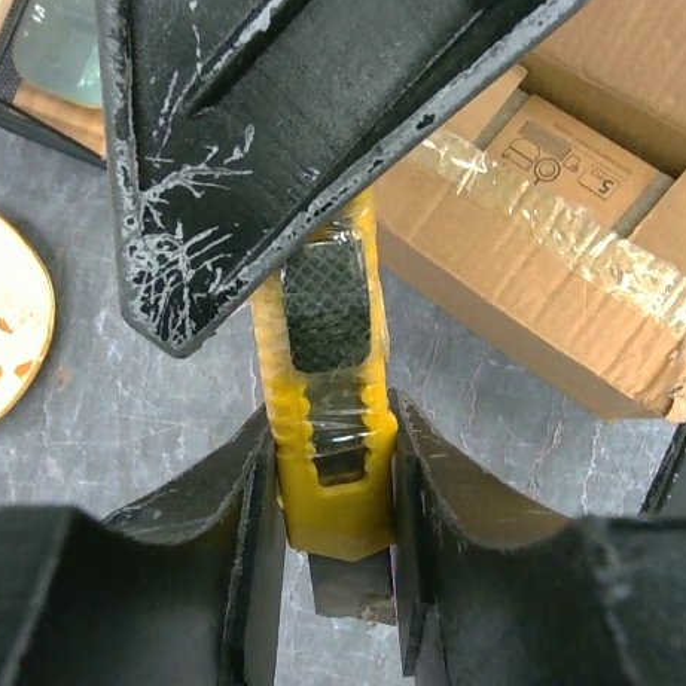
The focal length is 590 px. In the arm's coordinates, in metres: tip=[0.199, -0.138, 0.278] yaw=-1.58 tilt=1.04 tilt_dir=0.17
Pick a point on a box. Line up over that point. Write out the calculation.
Box: pixel (616, 317)
Where the gripper would land: (458, 406)
Gap right in the picture ~ 0.085 m
Gap up in the picture ~ 0.038 m
Picture right, in the arm's axes = (cos(yaw), sin(yaw)) = (cos(-1.58), sin(-1.58)) = (-0.009, -1.000)
Picture up, in the arm's axes = (-sin(yaw), cos(yaw)) = (1.000, -0.009)
Move = gap right * picture right + gap up * picture up = 0.085 * (-0.009, -1.000) + 0.038 * (1.000, -0.009) = (0.037, -0.085) m
New position = tip + move = (0.199, -0.138) + (0.037, -0.085) = (0.236, -0.223) m
Length of the move = sqrt(0.037**2 + (-0.085)**2) = 0.093 m
Lined up to begin with (within 0.02 m)? 0.093 >= 0.02, so no
